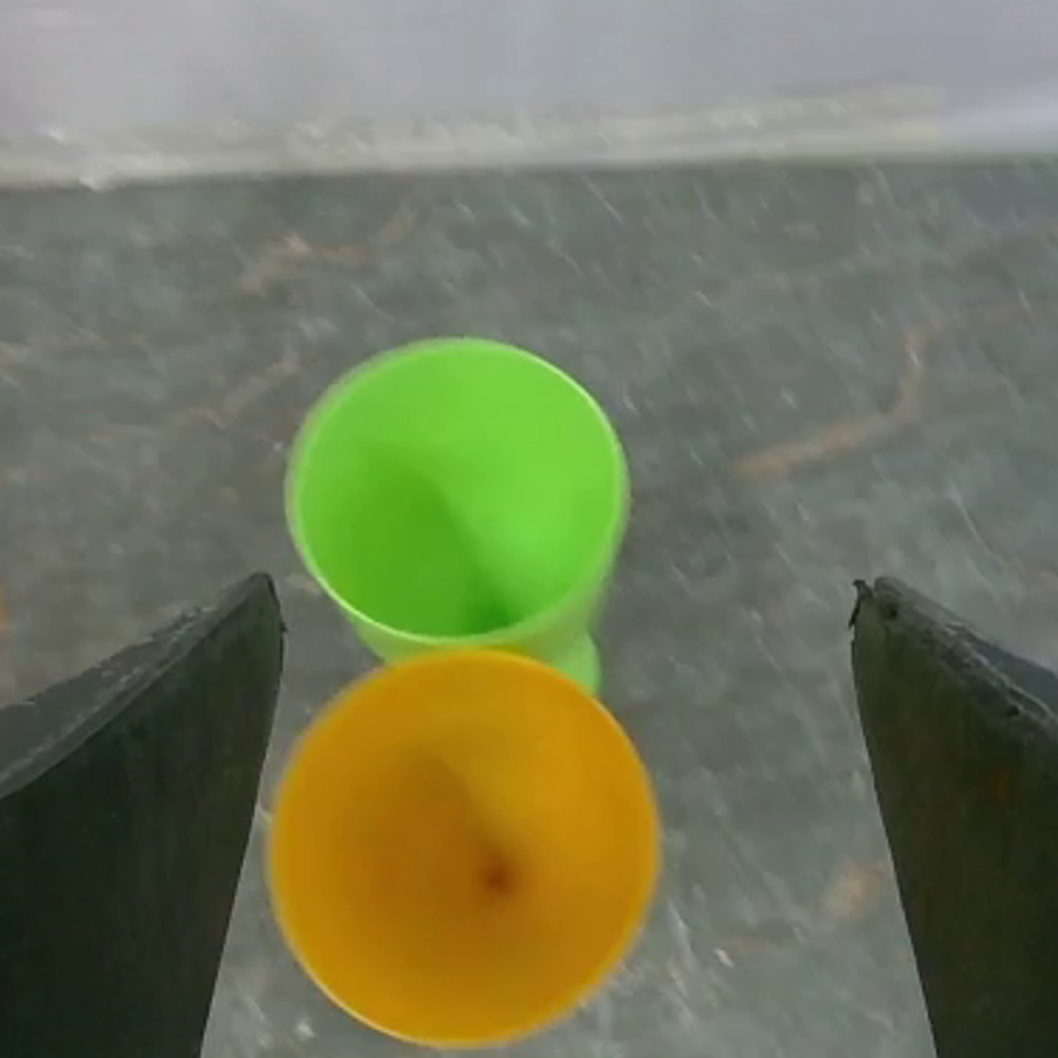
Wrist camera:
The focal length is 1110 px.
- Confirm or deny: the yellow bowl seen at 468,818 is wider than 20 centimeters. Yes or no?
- No.
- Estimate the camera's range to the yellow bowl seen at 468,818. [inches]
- Roughly 12.6 inches.
